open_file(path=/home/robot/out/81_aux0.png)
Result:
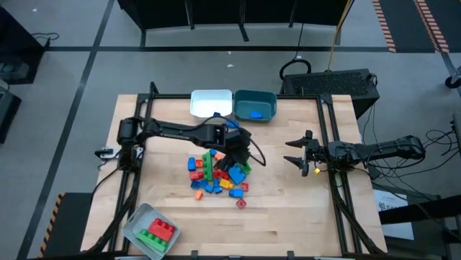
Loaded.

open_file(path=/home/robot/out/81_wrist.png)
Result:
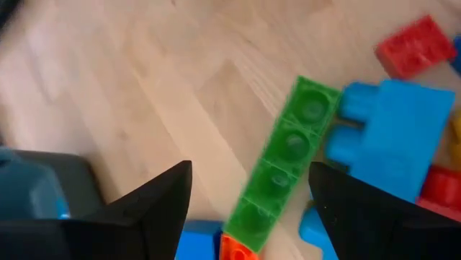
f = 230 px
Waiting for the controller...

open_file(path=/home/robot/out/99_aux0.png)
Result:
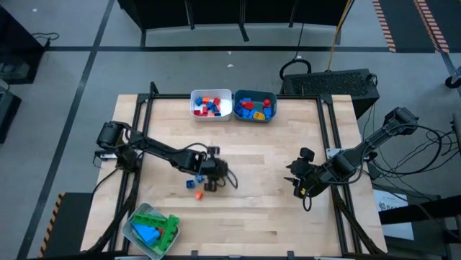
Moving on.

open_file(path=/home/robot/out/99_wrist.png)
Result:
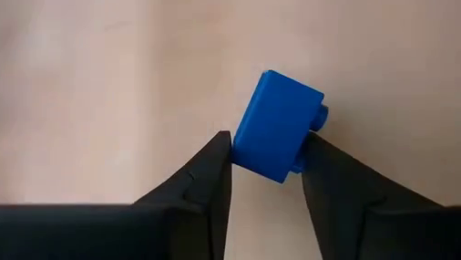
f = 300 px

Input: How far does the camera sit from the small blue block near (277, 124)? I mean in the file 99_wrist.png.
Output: 0.096 metres
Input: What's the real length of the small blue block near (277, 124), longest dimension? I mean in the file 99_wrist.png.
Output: 0.033 metres
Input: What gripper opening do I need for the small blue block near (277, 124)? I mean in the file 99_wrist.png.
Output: 0.022 metres
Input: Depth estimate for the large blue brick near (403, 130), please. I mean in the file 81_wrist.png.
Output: 0.140 metres
